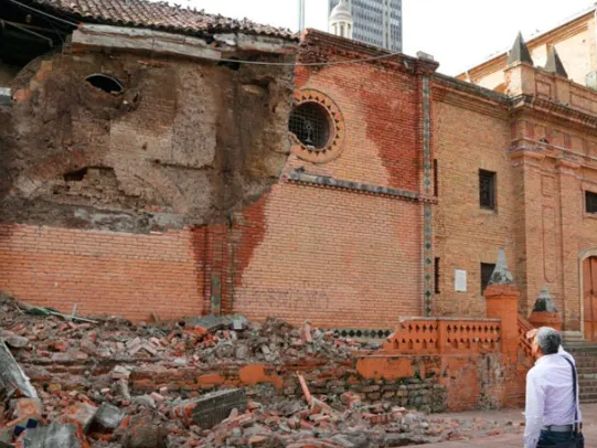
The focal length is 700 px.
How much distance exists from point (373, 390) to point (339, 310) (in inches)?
136

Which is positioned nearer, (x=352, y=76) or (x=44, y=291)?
(x=44, y=291)

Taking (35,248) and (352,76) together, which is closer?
(35,248)

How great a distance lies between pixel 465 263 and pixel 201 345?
8386mm

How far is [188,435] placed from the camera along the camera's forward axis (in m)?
8.20

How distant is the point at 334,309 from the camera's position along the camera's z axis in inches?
591

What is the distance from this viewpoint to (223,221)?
1380 cm

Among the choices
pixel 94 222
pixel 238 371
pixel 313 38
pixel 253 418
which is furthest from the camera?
pixel 313 38

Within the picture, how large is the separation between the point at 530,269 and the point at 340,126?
694cm

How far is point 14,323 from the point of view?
34.9ft

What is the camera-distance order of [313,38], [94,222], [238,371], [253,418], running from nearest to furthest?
[253,418], [238,371], [94,222], [313,38]

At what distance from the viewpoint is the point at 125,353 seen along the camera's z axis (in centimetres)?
1040

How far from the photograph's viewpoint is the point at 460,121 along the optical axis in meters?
18.1

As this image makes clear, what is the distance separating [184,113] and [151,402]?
642cm

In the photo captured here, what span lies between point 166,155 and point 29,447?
25.6ft

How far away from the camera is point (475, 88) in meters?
18.2

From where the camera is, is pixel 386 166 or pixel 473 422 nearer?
pixel 473 422

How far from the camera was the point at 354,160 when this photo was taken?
1574 centimetres

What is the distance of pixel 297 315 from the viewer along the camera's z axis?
47.5 ft

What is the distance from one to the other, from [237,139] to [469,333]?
5939 millimetres

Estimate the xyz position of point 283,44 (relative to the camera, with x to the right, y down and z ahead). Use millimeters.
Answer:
(-317, -3683, 14312)

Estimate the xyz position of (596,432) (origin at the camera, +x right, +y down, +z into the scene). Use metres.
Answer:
(3.30, 2.30, 7.72)

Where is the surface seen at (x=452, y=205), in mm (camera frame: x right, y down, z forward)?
(3883, -458, 17507)
